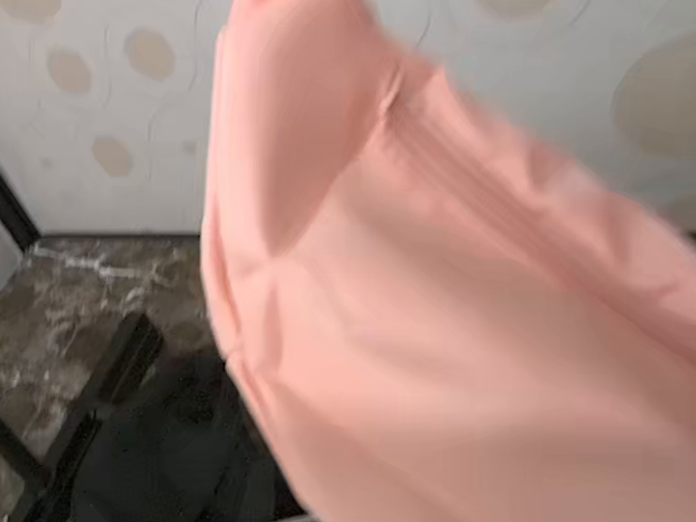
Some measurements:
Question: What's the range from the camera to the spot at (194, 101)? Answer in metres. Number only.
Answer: 0.716

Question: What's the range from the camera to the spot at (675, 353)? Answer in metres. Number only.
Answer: 0.252

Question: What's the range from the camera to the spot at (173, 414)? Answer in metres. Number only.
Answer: 0.573

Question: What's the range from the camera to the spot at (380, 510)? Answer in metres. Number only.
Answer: 0.204

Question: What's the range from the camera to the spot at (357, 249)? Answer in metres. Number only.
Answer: 0.203

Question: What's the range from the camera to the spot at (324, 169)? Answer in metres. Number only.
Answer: 0.204

